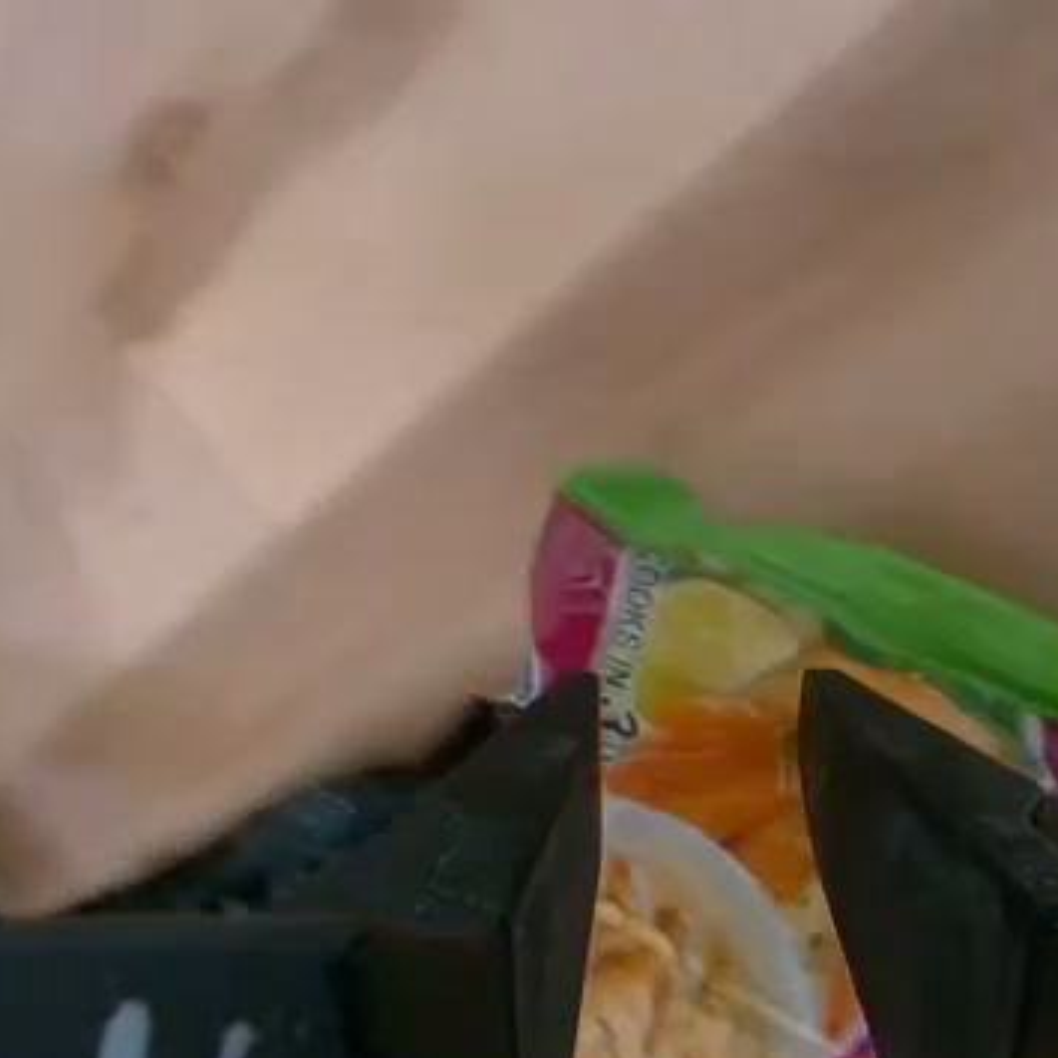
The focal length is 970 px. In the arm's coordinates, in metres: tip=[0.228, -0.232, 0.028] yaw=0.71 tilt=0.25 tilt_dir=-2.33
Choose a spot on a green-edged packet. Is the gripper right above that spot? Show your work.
Green-edged packet: at (963, 673)
Spot straight below the gripper: (705, 708)
Error right in the picture ≈ 0.030 m
Error up in the picture ≈ -0.001 m
Picture right, in the arm's axes = (cos(yaw), sin(yaw)) = (cos(0.71), sin(0.71)) = (0.758, 0.652)
Picture up, in the arm's axes = (-sin(yaw), cos(yaw)) = (-0.652, 0.758)
Move = error right × picture right + error up × picture up = 0.030 × (0.758, 0.652) + (-0.001) × (-0.652, 0.758) = (0.023, 0.019) m
Target = tip + move = (0.228, -0.232) + (0.023, 0.019) = (0.251, -0.213) m
Distance to move = √(0.023² + 0.019²) = 0.030 m
Lined up (within 0.02 m)? 0.030 ≥ 0.02, so no
